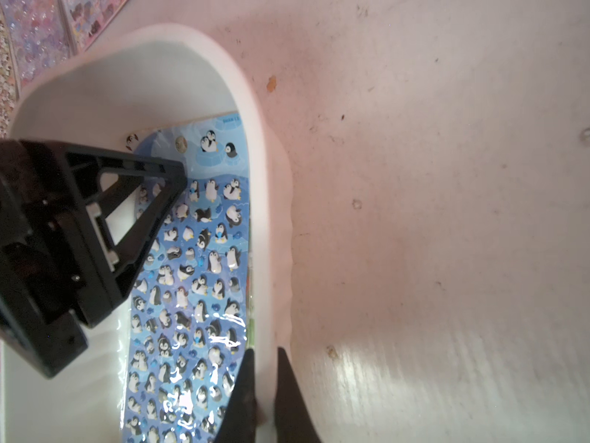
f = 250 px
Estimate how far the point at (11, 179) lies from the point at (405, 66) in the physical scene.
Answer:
16.5 cm.
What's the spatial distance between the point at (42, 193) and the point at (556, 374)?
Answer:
20.3 cm.
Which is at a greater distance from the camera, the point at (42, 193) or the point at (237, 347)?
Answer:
The point at (237, 347).
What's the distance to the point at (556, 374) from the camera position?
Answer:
10.6 cm.
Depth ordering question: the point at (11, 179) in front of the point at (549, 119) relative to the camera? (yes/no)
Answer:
Yes.
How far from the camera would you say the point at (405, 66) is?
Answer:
12.2 cm.
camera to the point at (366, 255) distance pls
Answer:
12.6 cm.
